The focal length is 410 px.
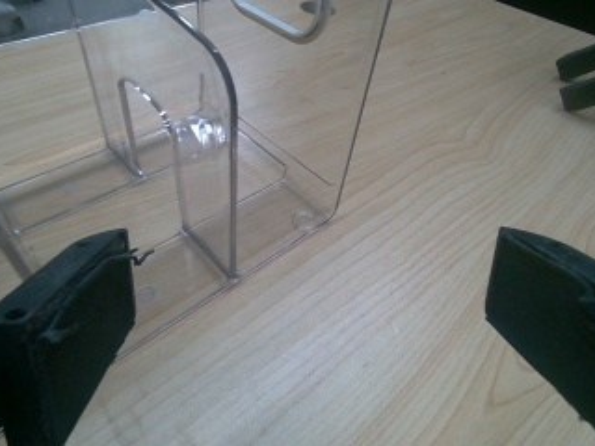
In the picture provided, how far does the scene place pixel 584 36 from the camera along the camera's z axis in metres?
0.53

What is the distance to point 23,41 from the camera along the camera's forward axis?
370mm

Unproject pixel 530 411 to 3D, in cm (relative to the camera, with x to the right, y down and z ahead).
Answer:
(10.7, 8.7, 19.3)

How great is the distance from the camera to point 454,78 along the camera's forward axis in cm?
40.7

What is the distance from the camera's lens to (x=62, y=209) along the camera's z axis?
236 mm

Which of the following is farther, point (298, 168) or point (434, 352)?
point (298, 168)

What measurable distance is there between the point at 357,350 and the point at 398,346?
2.1 centimetres

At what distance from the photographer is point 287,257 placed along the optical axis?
23.2 cm

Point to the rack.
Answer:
[179, 138]

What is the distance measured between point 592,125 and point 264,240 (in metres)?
0.33

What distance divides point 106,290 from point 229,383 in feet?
0.39

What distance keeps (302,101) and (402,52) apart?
241mm

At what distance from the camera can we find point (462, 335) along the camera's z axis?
8.45 inches

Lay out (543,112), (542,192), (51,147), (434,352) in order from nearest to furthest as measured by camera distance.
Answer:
(434,352)
(51,147)
(542,192)
(543,112)

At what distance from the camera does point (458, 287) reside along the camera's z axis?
0.771 feet

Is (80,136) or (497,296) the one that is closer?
(497,296)

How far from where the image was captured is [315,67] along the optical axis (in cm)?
22.4

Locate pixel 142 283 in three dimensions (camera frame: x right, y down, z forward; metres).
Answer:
(-0.082, 0.032, 0.207)
